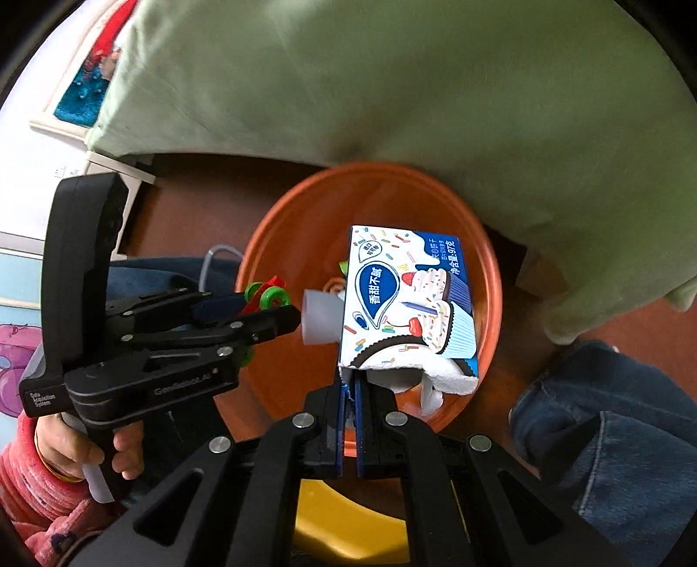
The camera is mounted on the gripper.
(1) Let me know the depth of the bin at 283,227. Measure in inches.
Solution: 9.9 in
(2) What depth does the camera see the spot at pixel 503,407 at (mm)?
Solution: 363 mm
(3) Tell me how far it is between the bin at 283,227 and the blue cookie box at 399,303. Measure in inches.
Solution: 7.2 in
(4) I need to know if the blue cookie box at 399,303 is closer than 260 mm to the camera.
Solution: Yes
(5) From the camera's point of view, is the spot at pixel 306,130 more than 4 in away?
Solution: Yes
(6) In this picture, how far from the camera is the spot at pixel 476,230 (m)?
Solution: 0.158 m
